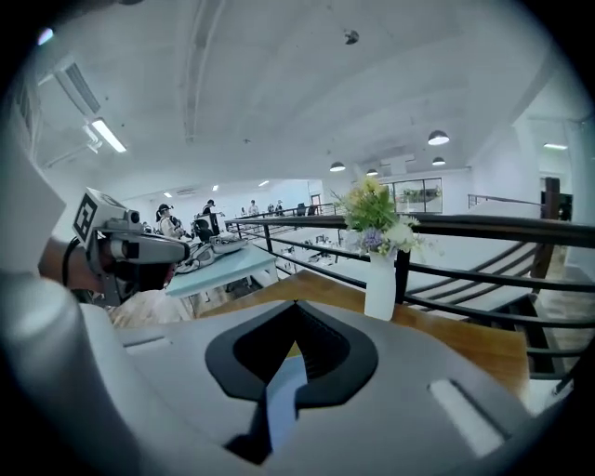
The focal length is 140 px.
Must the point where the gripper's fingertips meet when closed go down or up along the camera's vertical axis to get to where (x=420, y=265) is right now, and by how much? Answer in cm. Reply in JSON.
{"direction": "down", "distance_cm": 9.8}

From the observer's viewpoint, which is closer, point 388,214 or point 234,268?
point 388,214

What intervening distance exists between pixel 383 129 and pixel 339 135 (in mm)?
1474

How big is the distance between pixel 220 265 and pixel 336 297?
0.931 metres

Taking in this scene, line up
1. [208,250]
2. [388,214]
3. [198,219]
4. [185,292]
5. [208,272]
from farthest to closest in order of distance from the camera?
[198,219] → [208,250] → [208,272] → [185,292] → [388,214]

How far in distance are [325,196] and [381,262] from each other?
585.7 centimetres

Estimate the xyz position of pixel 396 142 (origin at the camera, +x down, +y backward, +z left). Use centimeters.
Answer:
(-317.4, -386.9, -345.0)

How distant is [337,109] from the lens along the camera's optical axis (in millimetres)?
2951

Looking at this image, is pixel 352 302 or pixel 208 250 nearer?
pixel 352 302

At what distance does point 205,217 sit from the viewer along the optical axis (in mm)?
2264

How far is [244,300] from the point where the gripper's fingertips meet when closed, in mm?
601

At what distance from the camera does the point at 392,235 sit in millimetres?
286

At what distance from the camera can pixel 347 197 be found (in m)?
0.337

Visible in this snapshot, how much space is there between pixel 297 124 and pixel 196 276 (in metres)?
4.430

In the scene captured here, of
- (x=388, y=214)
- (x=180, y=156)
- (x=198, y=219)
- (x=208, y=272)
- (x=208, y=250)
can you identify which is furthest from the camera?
(x=180, y=156)

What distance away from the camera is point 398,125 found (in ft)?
10.062

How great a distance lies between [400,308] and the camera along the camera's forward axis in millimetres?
390

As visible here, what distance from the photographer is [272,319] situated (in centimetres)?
7.7

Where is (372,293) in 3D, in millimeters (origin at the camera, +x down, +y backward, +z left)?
(183, -369, -217)

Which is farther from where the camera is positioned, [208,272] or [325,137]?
[325,137]

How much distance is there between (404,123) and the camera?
2882mm

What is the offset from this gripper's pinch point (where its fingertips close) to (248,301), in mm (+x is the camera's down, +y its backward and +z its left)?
(264, -470, 223)

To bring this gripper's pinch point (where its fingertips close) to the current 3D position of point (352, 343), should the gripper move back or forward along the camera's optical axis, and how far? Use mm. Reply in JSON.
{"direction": "back", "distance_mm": 60}

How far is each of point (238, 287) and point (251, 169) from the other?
3.394m

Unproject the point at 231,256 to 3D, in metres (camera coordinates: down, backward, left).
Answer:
(0.229, -1.237, 0.637)

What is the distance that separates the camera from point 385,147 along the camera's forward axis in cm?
428.3

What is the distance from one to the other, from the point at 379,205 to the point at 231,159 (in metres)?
4.376
